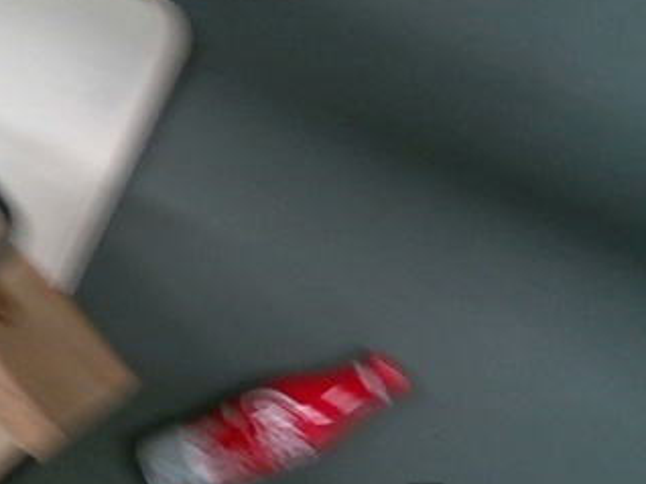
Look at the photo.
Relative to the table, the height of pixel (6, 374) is 0.348 m.
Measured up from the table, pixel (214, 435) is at 0.048 m.
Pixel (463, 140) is 0.000 m above the table.
